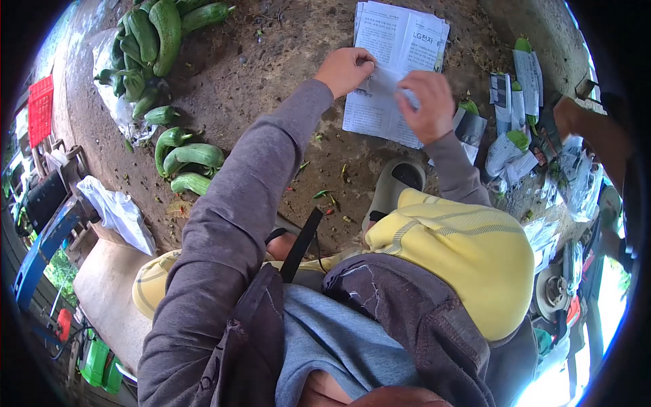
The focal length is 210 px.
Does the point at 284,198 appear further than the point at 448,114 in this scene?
Yes

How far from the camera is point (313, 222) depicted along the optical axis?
39.7cm

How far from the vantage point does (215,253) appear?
18.7 centimetres

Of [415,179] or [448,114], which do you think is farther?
[415,179]

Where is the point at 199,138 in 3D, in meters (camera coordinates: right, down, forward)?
(-0.321, -0.173, 0.456)

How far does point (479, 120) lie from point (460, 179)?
0.172m

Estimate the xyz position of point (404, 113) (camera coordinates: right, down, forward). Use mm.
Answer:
(125, -139, 277)

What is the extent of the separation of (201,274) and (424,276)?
0.631 feet

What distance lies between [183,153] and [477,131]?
26.93 inches

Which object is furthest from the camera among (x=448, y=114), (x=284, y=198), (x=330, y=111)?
(x=284, y=198)

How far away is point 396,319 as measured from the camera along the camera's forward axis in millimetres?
108

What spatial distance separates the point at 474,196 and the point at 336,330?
10.86 inches

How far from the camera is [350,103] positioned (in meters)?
0.377

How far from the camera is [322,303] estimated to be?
0.600ft

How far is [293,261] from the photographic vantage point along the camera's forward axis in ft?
1.033

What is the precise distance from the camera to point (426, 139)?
0.907ft

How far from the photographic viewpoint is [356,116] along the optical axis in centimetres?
38.7

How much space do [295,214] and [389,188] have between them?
0.878 feet

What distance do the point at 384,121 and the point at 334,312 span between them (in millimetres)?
356

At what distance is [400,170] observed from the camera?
0.423 meters

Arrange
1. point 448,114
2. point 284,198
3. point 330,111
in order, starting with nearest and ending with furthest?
point 448,114
point 330,111
point 284,198

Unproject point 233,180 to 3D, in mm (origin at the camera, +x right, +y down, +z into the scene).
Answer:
(-98, -27, 214)
